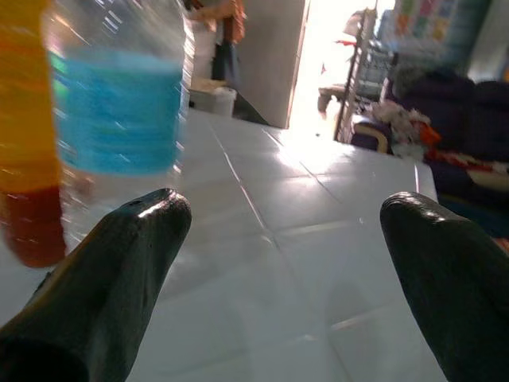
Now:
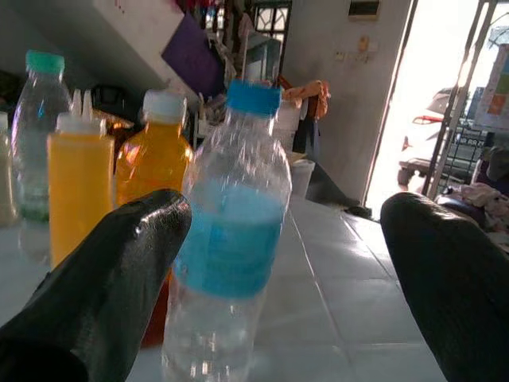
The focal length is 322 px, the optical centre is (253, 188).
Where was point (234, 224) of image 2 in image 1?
[120, 74]
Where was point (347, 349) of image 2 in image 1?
[275, 236]
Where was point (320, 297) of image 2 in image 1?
[245, 197]
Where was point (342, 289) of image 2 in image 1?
[267, 188]
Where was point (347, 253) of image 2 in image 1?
[271, 158]
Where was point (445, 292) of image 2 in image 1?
on the gripper
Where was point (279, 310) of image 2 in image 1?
[204, 212]
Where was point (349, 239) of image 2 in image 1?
[271, 147]
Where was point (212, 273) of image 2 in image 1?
[104, 144]
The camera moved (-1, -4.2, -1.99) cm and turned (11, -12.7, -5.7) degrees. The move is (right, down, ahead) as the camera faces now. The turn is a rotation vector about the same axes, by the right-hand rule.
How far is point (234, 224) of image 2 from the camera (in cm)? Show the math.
Same point in image 1: (120, 74)
Lens distortion: small
Without the rotation = (120, 74) rotated by (-11, 12.7, 5.7) degrees = (210, 137)
Disparity in y = 137 - 224 = -87 px
Pixels from centre = 137 - 188 = -51 px
Depth = (focal length * move down - pixels from centre * move ahead) / disparity = (322 * (-4.2) - (-51) * (-1.99)) / (-87) = (-1352.4 - 101.49) / (-87) = -1453.89 / (-87) = 16.7 cm
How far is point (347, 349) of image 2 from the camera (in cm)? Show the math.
Same point in image 1: (275, 236)
Lens distortion: small
Without the rotation = (275, 236) rotated by (-11, 12.7, 5.7) degrees = (343, 311)
Disparity in y = 311 - 349 = -38 px
Pixels from centre = 311 - 188 = 123 px
Depth = (focal length * move down - pixels from centre * move ahead) / disparity = (322 * (-4.2) - 123 * (-1.99)) / (-38) = (-1352.4 - (-244.77)) / (-38) = -1107.63 / (-38) = 29.1 cm
